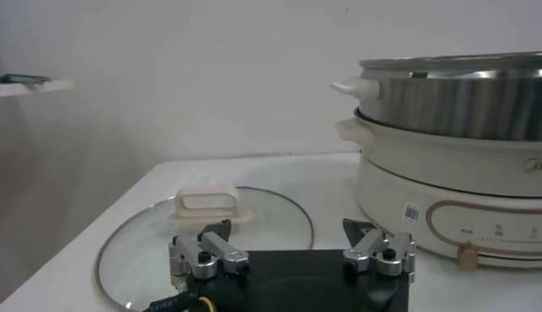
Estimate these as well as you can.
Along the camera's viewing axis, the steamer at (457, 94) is 26 centimetres out.
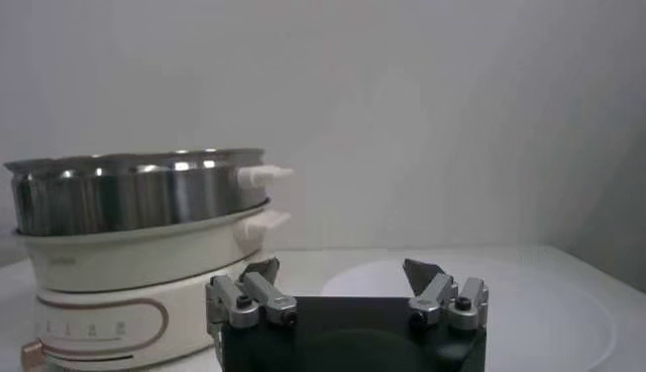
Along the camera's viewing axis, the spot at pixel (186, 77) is 73 centimetres out.
